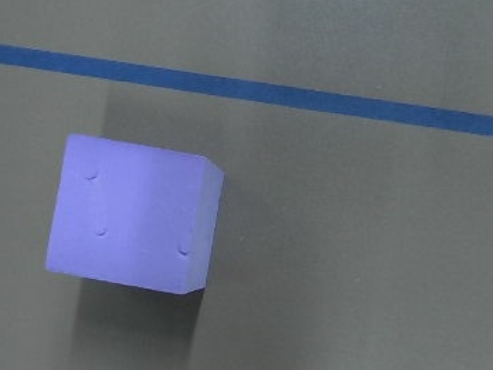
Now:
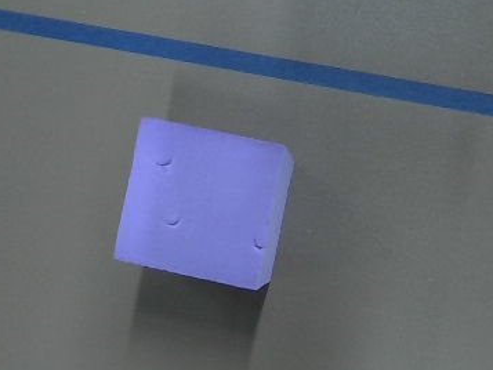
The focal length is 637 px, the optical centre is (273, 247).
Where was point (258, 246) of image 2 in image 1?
[183, 252]
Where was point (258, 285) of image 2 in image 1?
[186, 290]
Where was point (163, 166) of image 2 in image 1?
[90, 180]
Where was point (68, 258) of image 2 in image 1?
[9, 273]
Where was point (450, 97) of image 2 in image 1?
[369, 107]
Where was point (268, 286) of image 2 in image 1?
[202, 292]
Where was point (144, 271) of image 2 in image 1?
[82, 282]
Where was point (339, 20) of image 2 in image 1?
[261, 37]
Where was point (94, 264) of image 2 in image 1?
[35, 277]
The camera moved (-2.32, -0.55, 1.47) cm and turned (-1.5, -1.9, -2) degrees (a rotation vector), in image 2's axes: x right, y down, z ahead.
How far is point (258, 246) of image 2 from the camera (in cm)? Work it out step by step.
Same point in image 1: (183, 252)
Lens distortion: small
Corrected for the turn = (183, 252) rotated by (1.5, 1.9, 2) degrees = (205, 233)
Shift in x = 205 - 258 = -53 px
Pixels from centre = 205 - 273 = -68 px
Depth = (focal length * move right - pixels from centre * move ahead) / shift = (637 * (-2.32) - (-68) * 1.47) / (-53) = (-1477.84 - (-99.96)) / (-53) = -1377.88 / (-53) = 26.0 cm
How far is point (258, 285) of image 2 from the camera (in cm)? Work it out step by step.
Same point in image 1: (186, 290)
Lens distortion: small
Corrected for the turn = (186, 290) rotated by (1.5, 1.9, 2) degrees = (206, 270)
Shift in x = 206 - 258 = -52 px
Pixels from centre = 206 - 273 = -67 px
Depth = (focal length * move right - pixels from centre * move ahead) / shift = (637 * (-2.32) - (-67) * 1.47) / (-52) = (-1477.84 - (-98.49)) / (-52) = -1379.35 / (-52) = 26.5 cm
